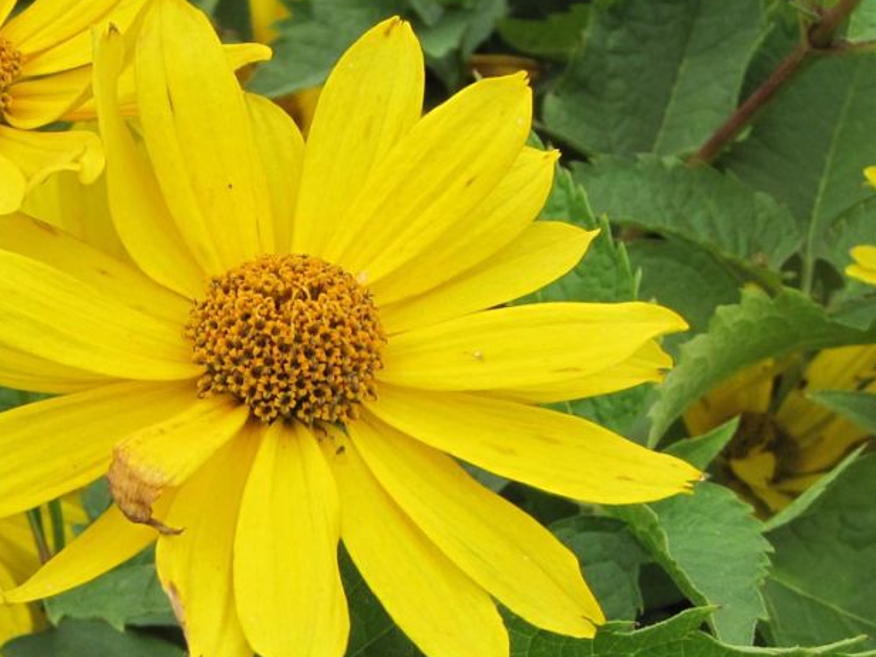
Q: Report the depth value at the flower disc floret at (289, 340). Answer in centimeters.
A: 24.5cm
Q: Report the depth value at the yellow petal at (536, 447). Answer in centimeters.
A: 23.9cm
Q: Report the depth value at the heliopsis flower at (296, 360). Answer in centimeters.
A: 24.4cm
